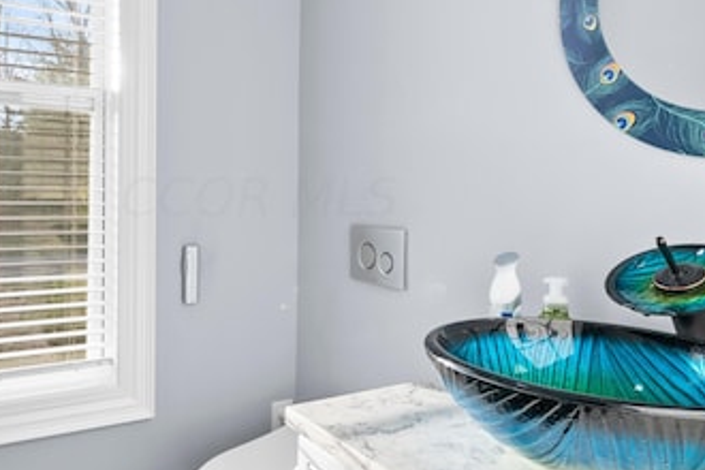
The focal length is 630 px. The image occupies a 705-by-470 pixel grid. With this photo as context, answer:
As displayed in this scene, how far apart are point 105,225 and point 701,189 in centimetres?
140

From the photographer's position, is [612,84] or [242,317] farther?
[242,317]

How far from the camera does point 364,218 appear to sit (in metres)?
1.77

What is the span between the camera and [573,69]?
4.08 ft

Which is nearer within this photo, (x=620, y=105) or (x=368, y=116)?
(x=620, y=105)

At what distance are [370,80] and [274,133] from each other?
1.32 ft

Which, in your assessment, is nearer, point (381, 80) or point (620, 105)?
point (620, 105)

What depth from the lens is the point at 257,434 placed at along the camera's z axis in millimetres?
2040

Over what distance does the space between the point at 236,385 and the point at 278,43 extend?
42.8 inches

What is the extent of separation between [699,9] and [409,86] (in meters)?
0.67

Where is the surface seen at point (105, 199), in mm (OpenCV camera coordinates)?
(-708, -100, 1721)

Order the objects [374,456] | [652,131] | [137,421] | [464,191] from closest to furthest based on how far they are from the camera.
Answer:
[374,456]
[652,131]
[464,191]
[137,421]

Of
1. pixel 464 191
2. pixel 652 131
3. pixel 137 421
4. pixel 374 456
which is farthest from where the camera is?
pixel 137 421

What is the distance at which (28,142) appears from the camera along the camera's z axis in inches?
63.0

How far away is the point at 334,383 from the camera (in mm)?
1919

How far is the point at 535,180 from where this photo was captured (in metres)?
1.33

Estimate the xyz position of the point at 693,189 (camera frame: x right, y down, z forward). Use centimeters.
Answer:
(53, -8, 109)

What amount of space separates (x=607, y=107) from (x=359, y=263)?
80cm

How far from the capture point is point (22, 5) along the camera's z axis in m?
1.56

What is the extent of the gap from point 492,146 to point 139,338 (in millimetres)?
1083

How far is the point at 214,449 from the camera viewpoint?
76.8 inches

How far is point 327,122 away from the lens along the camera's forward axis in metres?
1.89

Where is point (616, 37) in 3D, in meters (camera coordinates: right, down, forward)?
(0.45, -0.35, 1.17)
